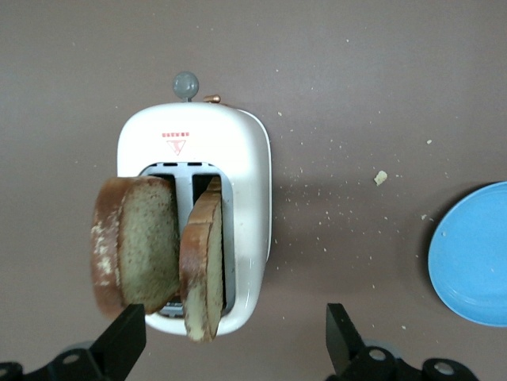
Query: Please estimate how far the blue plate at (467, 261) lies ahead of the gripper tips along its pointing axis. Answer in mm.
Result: Approx. 248 mm.
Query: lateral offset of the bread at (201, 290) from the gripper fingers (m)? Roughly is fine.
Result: For the bread at (201, 290): 0.03 m left.
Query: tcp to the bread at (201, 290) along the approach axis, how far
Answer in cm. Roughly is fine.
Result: Looks like 4 cm.
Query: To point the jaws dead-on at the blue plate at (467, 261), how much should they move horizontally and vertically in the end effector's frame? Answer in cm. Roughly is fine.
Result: You'd move 30 cm right and 5 cm down.
